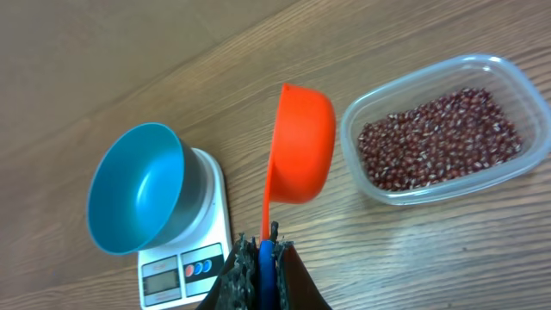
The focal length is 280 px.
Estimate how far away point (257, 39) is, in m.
0.50
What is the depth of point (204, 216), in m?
0.37
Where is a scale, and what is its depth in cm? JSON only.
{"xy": [181, 265], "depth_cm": 37.3}
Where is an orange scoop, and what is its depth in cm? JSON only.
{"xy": [303, 140], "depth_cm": 12.1}
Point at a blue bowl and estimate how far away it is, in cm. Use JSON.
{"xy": [146, 194], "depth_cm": 42.1}
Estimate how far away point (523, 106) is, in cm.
23.1
